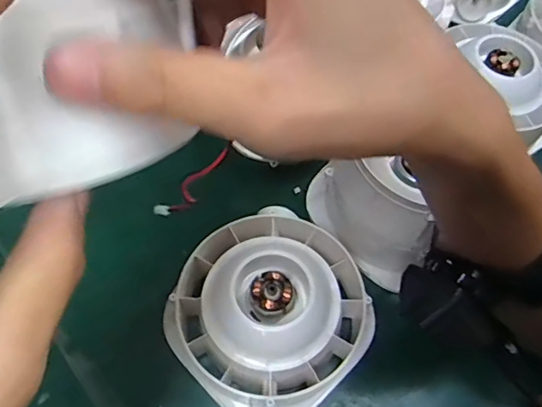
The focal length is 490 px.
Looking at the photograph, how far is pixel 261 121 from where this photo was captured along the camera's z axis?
133 millimetres

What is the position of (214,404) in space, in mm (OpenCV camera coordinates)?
(-39, 141, 342)

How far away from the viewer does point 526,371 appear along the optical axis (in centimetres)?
35.2

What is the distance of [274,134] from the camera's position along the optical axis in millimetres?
135

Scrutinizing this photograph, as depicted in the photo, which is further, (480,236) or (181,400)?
(181,400)

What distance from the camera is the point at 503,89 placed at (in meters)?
0.419

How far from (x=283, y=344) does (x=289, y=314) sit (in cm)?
2.2

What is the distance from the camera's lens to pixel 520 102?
1.370ft

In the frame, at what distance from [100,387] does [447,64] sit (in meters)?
0.318

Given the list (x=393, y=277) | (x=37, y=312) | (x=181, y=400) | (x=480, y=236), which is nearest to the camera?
(x=37, y=312)

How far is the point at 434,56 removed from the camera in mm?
149

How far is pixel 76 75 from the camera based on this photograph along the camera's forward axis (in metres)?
0.127

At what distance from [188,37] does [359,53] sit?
6.6 cm

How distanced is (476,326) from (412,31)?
0.299m

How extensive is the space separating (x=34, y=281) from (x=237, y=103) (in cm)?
7.1

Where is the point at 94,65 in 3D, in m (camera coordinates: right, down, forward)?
(-0.045, -0.035, 0.126)

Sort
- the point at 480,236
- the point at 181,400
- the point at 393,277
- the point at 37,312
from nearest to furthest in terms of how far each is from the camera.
the point at 37,312
the point at 480,236
the point at 181,400
the point at 393,277

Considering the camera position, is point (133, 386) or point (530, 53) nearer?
point (133, 386)

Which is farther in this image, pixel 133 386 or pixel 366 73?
pixel 133 386

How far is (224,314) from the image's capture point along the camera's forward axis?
0.320m

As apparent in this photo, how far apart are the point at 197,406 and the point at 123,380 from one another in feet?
0.192

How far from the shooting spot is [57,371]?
355 mm

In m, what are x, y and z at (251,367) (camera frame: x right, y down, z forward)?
(-0.012, 0.105, 0.313)
